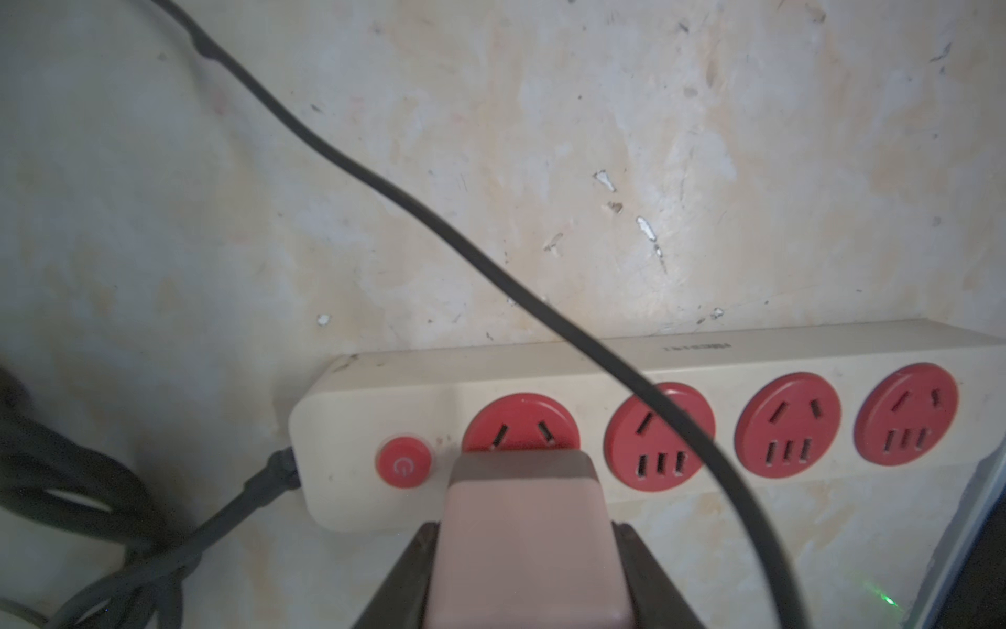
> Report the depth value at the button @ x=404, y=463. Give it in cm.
It's roughly 10.0 centimeters from the lens.
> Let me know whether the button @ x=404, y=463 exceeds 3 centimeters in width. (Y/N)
N
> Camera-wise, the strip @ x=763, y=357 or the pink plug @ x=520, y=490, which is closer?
The nearer one is the pink plug.
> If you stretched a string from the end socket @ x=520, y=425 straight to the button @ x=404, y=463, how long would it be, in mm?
Close to 34 millimeters.
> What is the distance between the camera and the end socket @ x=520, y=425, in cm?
Maybe 10.0 centimeters.
